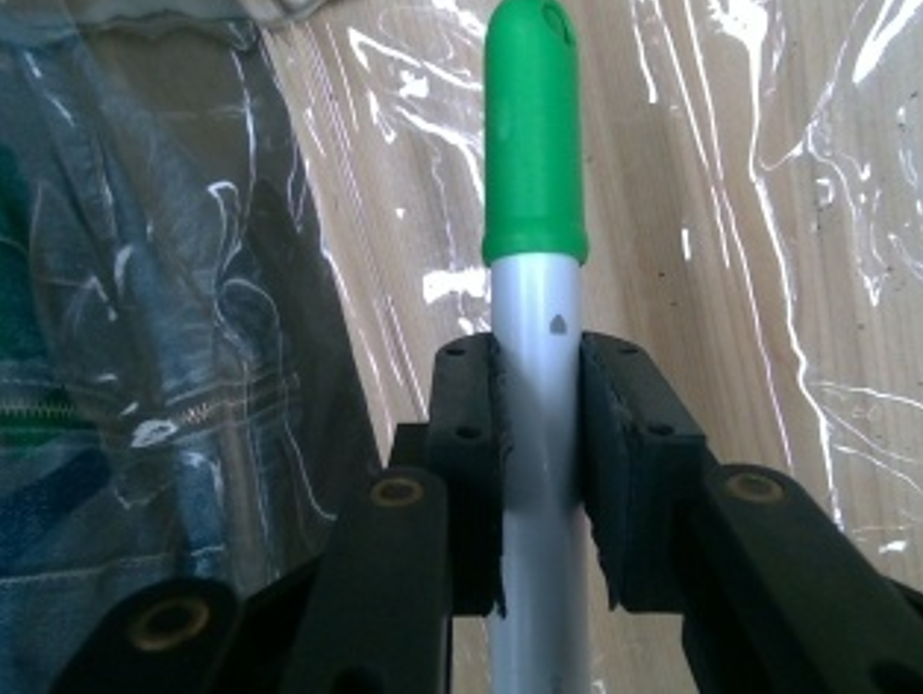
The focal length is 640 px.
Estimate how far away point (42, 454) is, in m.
0.197
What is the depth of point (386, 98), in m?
0.185
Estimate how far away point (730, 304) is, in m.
0.169
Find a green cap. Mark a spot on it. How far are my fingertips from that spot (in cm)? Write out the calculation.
Where the fingertips would meet: at (531, 378), depth: about 11.2 cm
Green cap: at (533, 151), depth: about 10.8 cm
Forward = object depth - fingertip depth = 10.8 - 11.2 = -0.4 cm
Right of the fingertips: about 0.0 cm
Down from the fingertips: about -3.9 cm
Straight-line distance = sqrt(forward^2 + right^2 + down^2) = sqrt((-0.4)^2 + 0.0^2 + (-3.9)^2) = 3.9 cm
